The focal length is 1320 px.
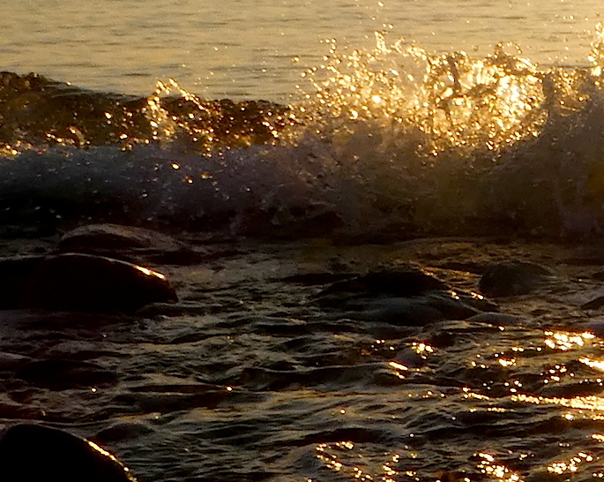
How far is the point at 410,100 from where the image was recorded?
10.7 metres

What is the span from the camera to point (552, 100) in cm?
1008

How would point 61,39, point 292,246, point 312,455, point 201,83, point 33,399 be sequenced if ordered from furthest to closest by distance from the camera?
1. point 61,39
2. point 201,83
3. point 292,246
4. point 33,399
5. point 312,455

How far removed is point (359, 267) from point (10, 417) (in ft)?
10.6

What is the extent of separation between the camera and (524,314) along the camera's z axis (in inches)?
238

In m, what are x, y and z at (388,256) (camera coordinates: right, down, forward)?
(0.53, 0.09, 8.03)

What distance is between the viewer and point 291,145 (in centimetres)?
1015

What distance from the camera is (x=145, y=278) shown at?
6530mm

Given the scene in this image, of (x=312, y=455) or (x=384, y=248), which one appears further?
(x=384, y=248)

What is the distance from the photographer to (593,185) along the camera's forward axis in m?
9.27

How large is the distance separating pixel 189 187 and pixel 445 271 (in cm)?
309

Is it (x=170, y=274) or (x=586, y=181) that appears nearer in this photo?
(x=170, y=274)

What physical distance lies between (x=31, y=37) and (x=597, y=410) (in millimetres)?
19330

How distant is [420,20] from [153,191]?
14.7 metres

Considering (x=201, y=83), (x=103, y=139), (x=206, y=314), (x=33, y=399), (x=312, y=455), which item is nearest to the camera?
(x=312, y=455)

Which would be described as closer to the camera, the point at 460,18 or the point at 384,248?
the point at 384,248

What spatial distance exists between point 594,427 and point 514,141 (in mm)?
5959

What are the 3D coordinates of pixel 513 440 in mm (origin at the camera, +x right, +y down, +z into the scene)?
(688, 647, 4289)

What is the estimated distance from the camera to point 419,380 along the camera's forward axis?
499 cm

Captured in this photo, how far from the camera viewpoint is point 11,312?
6.22 metres

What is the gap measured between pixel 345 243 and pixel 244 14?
19619 millimetres

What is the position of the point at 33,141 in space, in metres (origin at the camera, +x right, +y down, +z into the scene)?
(-2.50, -0.93, 12.39)

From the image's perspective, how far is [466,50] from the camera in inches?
704
